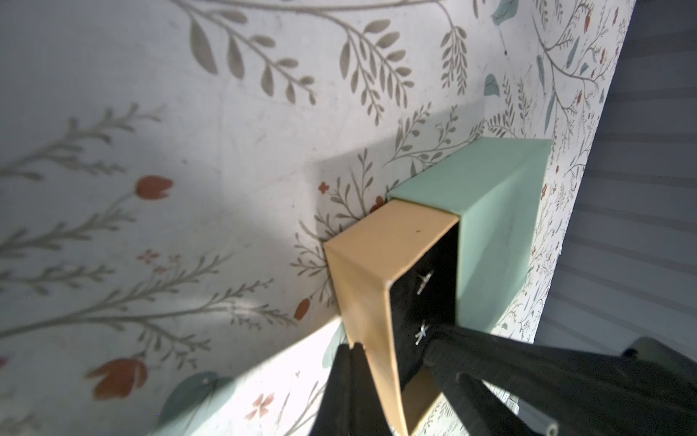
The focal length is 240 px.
direct distance the spot at x=153, y=286–the spot at x=554, y=402 (mm) = 115
depth to the spot at x=153, y=286 (mm) = 61
distance the spot at x=637, y=137 to the spot at x=352, y=261 (mm) = 545
the spot at x=352, y=261 camera range (mm) = 80
shallower of the spot at x=237, y=227 and the spot at x=637, y=137 = spot at x=237, y=227
camera depth of the spot at x=225, y=158 (mm) = 65
the spot at x=110, y=325 observed depth (mm) = 58
the spot at x=237, y=227 / the spot at x=110, y=325 distance (mm) = 35
